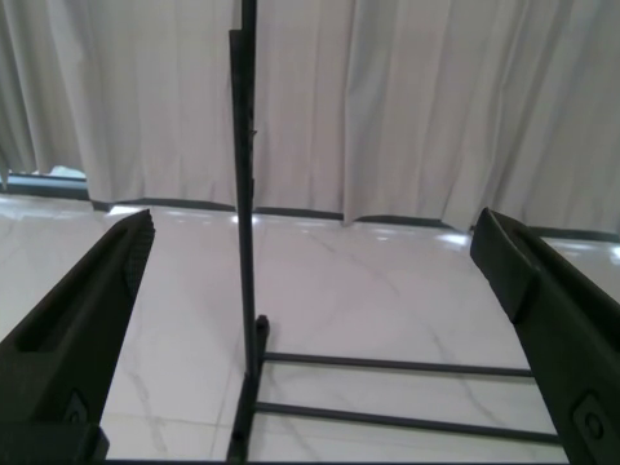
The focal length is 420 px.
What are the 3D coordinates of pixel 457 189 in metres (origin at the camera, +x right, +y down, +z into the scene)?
(0.534, -0.155, 1.548)

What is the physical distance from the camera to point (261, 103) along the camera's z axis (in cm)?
145.1

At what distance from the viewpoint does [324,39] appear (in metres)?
1.341

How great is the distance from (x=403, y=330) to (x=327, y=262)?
352 millimetres

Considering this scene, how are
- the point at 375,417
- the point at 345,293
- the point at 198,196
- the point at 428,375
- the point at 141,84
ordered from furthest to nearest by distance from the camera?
the point at 198,196 → the point at 141,84 → the point at 345,293 → the point at 428,375 → the point at 375,417

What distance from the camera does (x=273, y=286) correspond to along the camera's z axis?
1270mm

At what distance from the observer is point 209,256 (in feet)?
4.495

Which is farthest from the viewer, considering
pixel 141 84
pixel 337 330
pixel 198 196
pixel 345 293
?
pixel 198 196

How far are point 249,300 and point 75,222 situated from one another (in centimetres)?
106.9

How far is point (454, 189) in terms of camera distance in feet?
5.095

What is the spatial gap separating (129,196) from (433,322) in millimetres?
1189

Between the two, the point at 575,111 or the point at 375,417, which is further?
the point at 575,111

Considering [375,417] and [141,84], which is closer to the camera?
[375,417]

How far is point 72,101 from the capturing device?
1.349m

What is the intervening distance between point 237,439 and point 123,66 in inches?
48.39

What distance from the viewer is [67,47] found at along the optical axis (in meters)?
1.267

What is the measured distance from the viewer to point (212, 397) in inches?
36.12

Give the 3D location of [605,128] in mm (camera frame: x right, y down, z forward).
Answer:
(994, -351, 1466)

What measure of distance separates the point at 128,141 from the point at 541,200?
153.7cm

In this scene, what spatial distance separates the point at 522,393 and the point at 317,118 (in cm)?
102.4

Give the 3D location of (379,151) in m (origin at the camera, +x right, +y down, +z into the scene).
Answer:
(0.249, -0.290, 1.530)

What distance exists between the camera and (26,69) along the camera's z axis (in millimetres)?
1353

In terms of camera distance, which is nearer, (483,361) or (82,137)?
(483,361)
